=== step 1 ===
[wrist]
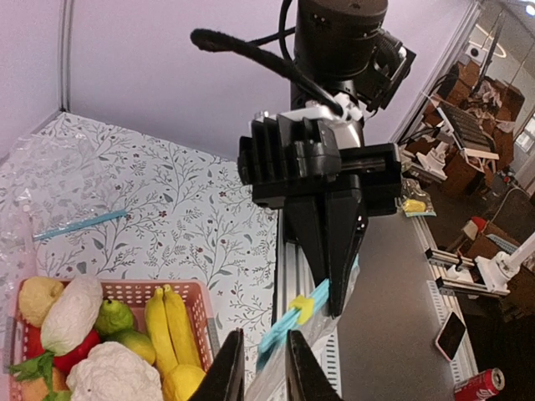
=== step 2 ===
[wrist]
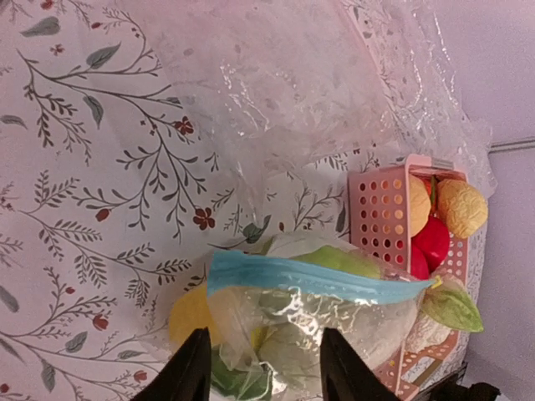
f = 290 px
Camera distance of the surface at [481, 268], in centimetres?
About 67.4 centimetres.
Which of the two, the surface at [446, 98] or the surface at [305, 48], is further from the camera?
The surface at [446, 98].
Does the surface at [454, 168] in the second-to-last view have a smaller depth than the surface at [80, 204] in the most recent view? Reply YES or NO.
NO.
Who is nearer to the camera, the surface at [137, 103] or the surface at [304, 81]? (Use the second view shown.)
The surface at [137, 103].
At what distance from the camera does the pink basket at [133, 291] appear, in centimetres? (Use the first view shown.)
About 38.2 centimetres.
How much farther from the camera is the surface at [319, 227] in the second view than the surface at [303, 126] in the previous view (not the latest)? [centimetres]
19.0 centimetres.
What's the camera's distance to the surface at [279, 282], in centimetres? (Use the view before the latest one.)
About 55.5 centimetres.
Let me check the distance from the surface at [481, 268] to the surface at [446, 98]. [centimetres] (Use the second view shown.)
About 52.2 centimetres.
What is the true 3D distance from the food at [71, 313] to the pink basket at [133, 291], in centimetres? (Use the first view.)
About 13.2 centimetres.
